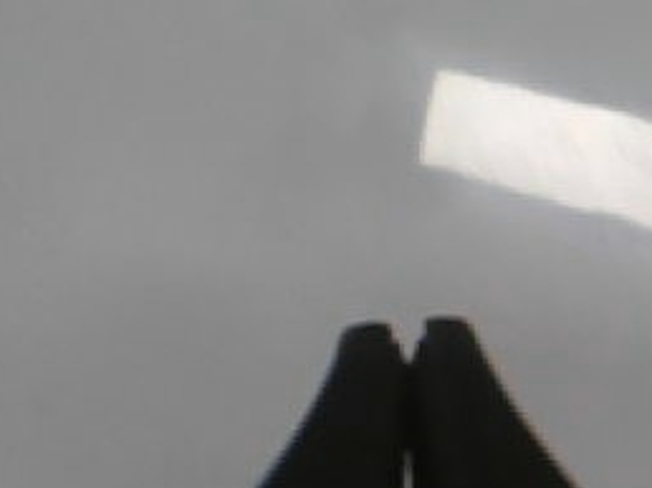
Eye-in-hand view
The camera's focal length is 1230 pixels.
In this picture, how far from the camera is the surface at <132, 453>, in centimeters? Roughly 19.9 centimeters.
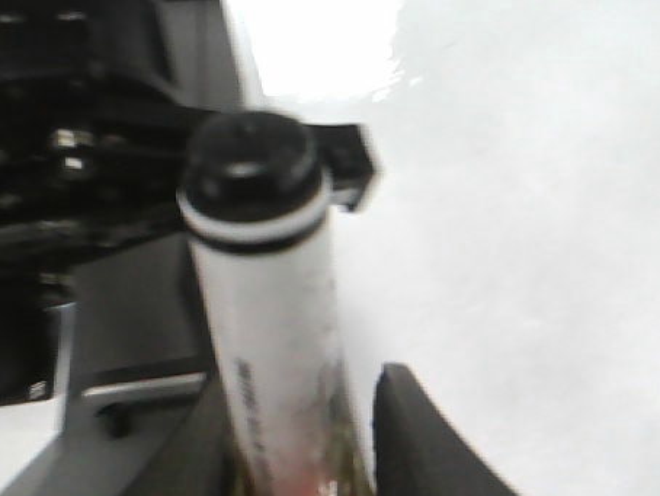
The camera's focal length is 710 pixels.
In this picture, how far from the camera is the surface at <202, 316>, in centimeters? Roughly 25.4 centimeters.
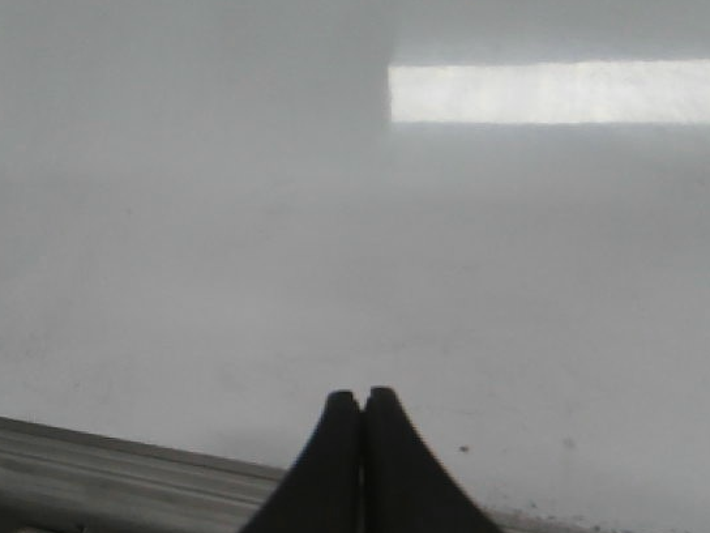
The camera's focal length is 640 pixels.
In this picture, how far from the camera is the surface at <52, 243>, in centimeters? Roughly 18.0 centimeters.
